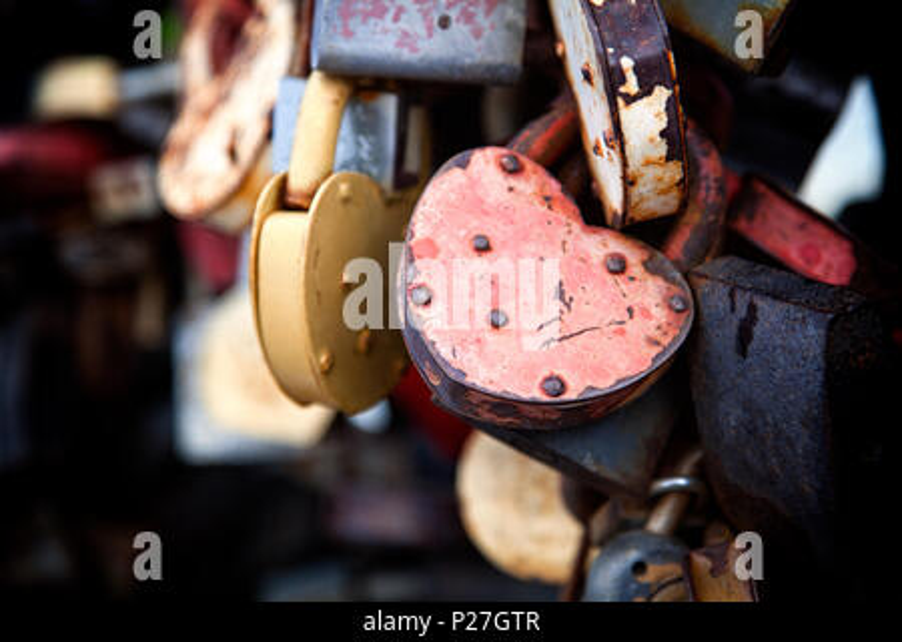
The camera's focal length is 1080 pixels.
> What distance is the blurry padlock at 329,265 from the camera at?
30.2 cm
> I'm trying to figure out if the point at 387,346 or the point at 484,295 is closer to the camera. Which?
The point at 484,295
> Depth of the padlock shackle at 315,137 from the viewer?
30.5 cm
